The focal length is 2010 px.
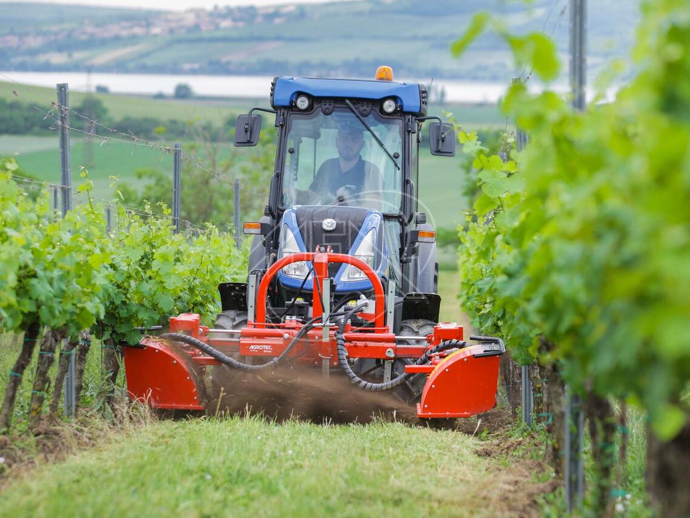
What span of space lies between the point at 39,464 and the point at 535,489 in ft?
8.98

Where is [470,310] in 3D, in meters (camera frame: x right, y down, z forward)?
(1.26, 0.52, 20.16)

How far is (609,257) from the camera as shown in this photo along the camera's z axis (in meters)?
5.99

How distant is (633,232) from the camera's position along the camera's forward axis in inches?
215

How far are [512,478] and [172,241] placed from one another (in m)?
7.37

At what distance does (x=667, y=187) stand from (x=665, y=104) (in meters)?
0.50

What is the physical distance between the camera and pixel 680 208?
4769 millimetres

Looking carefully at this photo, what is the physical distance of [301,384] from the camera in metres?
15.2

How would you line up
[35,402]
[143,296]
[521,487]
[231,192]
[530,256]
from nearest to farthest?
1. [530,256]
2. [521,487]
3. [35,402]
4. [143,296]
5. [231,192]

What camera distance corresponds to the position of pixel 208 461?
11.3 meters

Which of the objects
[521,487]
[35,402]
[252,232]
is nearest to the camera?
[521,487]

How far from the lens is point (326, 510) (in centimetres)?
979

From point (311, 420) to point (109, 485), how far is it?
17.8 feet

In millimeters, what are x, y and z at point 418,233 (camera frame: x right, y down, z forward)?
(668, -229, 18317)

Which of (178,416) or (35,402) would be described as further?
(178,416)

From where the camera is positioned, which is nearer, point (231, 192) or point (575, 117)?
point (575, 117)

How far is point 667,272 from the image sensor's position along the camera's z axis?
4514 mm

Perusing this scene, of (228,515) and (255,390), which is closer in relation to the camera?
(228,515)

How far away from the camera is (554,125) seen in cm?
715

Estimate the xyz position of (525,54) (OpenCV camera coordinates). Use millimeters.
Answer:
(560, -634, 6237)

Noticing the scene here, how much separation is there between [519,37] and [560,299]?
1596 millimetres

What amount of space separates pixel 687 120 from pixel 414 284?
45.3 ft

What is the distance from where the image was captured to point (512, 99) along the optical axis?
6.94m
